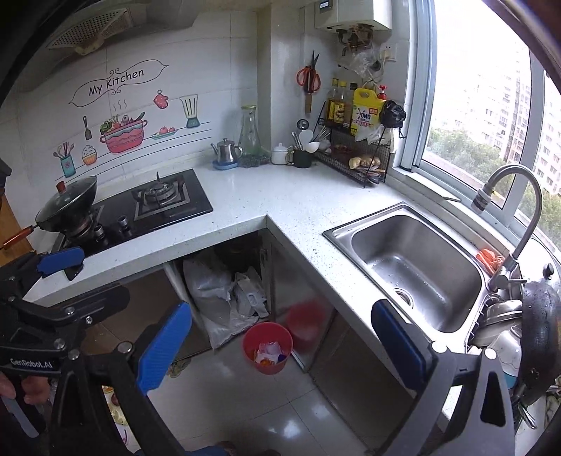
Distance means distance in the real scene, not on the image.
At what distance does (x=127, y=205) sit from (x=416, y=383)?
2.764 ft

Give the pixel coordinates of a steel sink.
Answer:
[413, 270]

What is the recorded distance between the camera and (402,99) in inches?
19.77

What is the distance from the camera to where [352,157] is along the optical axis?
73.1cm

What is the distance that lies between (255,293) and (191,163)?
63.7 cm

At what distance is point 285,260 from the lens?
56.0 centimetres

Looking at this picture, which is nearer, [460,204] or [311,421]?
[460,204]

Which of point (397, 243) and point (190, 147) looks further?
point (190, 147)

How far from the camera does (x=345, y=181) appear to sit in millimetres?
694

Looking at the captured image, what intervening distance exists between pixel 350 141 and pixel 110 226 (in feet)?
2.964

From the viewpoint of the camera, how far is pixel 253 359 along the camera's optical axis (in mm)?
892

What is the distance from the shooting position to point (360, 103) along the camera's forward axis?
1.846 feet

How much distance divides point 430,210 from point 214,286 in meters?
0.819

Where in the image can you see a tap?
(538,201)

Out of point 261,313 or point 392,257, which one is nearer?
point 392,257

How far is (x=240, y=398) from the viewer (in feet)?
2.653

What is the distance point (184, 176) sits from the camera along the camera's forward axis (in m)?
0.746

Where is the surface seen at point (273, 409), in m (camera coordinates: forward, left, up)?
(0.772, 0.036, -0.797)

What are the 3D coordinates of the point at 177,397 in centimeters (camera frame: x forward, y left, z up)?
(77.1, 52.7, -80.8)
